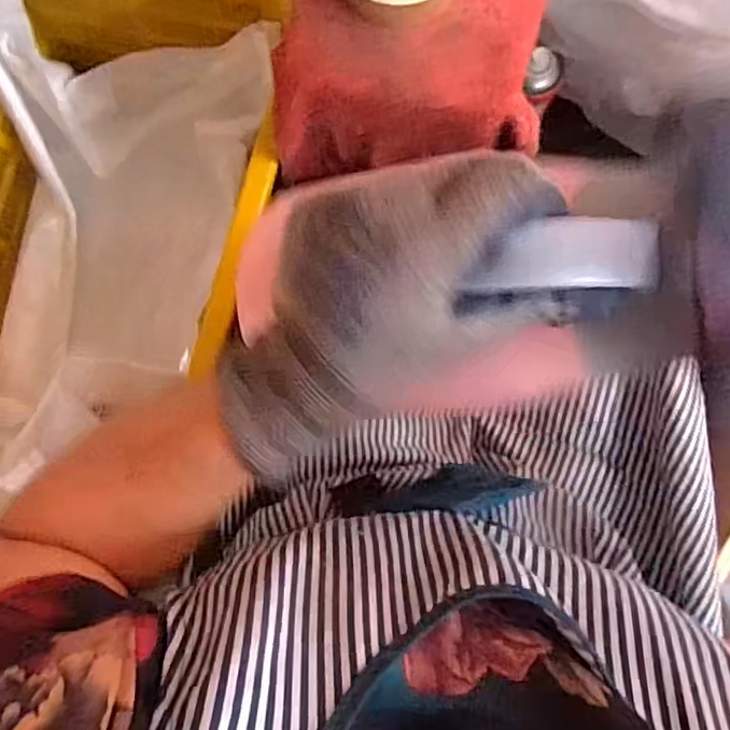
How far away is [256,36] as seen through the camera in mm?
684

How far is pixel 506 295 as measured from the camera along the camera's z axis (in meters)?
0.245

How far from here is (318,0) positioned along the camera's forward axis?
53.3cm

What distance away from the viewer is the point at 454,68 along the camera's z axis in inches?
20.92

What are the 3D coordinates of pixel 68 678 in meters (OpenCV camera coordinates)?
(-0.087, 0.091, 0.187)

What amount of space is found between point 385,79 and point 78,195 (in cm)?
49.3

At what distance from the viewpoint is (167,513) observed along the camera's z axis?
0.978 feet

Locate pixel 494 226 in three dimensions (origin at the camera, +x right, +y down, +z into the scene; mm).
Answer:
(41, -46, 222)

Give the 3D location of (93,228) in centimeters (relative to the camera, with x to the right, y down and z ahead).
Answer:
(-37.0, -18.5, 85.8)

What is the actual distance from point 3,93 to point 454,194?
0.771 meters

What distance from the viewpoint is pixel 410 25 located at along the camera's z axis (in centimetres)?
53.3

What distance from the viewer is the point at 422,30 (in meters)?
0.532

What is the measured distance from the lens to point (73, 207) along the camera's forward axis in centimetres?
84.0

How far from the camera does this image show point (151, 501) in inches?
11.53
